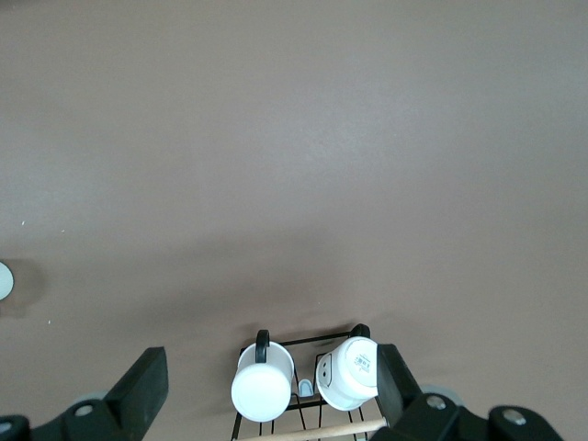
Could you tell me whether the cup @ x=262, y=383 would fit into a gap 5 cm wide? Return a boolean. false
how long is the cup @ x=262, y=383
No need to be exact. 11 cm, roughly.
